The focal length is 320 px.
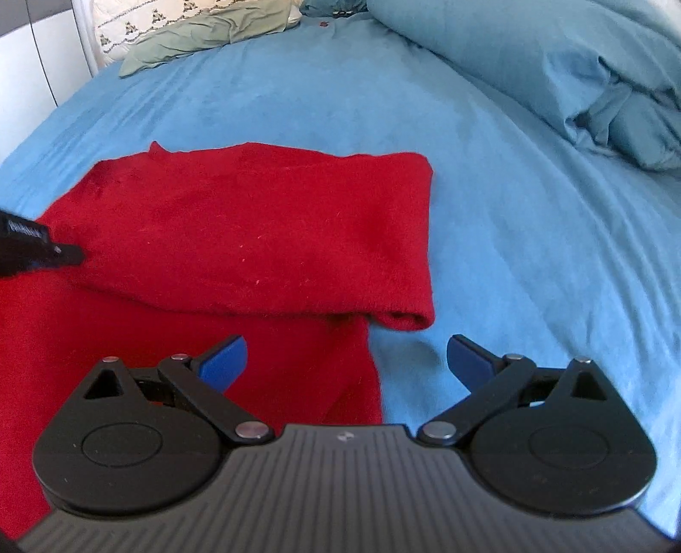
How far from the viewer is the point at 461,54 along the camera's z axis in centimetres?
40.8

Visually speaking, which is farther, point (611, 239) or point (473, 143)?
point (473, 143)

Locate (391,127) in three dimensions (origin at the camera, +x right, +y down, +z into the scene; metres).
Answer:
(0.056, -0.165, 0.323)

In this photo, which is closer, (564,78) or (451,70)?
(564,78)

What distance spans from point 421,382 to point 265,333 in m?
0.083

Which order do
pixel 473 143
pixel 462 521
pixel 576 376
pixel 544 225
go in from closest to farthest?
pixel 462 521 → pixel 576 376 → pixel 544 225 → pixel 473 143

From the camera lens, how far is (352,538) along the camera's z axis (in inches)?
1.43

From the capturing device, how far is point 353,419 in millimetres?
127

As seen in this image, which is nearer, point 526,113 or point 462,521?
point 462,521

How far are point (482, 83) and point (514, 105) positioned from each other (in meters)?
0.095

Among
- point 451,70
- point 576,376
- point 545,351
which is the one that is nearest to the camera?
point 576,376

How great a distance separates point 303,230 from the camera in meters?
0.192

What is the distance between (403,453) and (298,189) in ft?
0.636

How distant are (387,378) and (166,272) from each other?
0.468ft

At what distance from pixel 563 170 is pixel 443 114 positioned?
6.23 inches

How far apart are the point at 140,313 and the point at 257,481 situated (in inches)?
6.40

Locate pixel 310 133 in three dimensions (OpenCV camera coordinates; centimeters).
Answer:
(-3.5, -16.2, 33.5)

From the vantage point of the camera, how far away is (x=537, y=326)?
0.156m

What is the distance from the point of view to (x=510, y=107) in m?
0.329

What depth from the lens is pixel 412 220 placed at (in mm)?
198

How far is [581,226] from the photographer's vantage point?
0.197 metres

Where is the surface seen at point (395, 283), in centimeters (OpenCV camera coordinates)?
(2.8, 0.4, 16.0)

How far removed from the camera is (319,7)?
2.910ft
